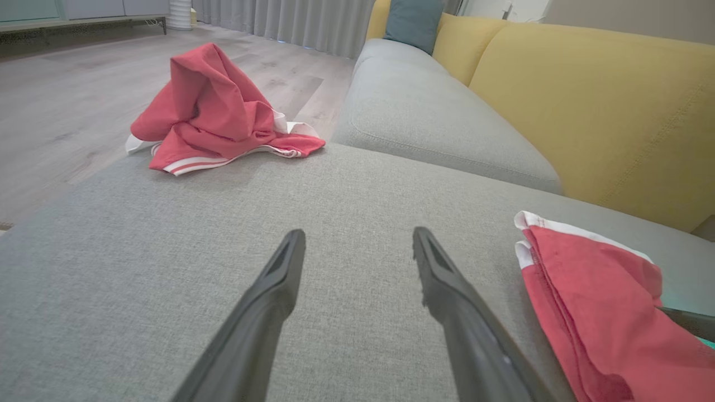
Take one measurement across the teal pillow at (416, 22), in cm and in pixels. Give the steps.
Physical size ≈ 43.3 cm
Endpoints: (388, 16), (437, 27)
Size in the image = sqrt((437 - 388)^2 + (27 - 16)^2) = 50 px
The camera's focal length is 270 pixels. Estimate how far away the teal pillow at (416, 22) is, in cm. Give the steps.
Distance from the camera = focal length * physical size / size in the image = 270 * 43.3 / 50 = 233.8 cm
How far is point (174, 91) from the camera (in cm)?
26.3
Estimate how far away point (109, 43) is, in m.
1.797
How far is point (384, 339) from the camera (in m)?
0.181
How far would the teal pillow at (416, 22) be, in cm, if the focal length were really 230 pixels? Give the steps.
Distance from the camera = focal length * physical size / size in the image = 230 * 43.3 / 50 = 199.2 cm
